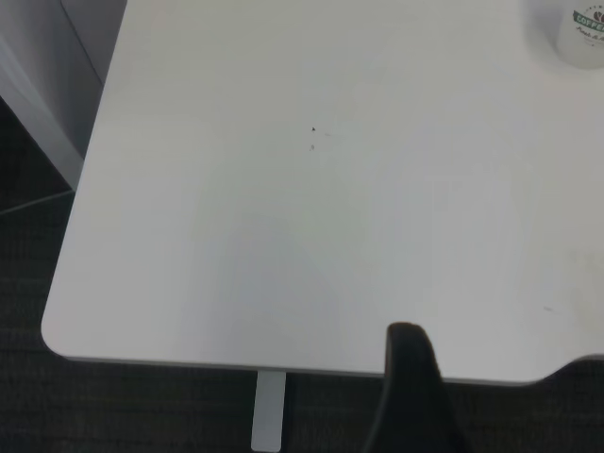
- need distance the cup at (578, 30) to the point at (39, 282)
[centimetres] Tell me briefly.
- Roughly 143 cm in a straight line.
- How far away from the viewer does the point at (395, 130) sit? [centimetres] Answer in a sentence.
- It's 57 cm away.
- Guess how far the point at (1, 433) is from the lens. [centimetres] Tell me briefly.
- Somewhere near 139 cm.
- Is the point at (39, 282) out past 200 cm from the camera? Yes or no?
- No.
